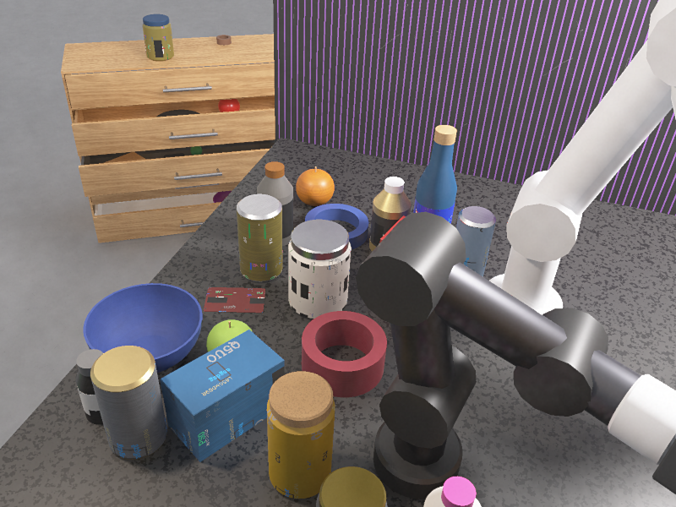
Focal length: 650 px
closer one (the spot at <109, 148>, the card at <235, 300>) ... the card at <235, 300>
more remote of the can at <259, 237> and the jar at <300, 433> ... the can
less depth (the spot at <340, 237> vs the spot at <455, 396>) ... the spot at <455, 396>
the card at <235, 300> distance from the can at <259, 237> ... 0.102 metres
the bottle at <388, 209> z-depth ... 1.012 metres
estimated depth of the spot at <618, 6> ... 1.040 metres
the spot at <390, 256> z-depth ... 0.557 metres
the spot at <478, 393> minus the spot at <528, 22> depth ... -0.254 metres
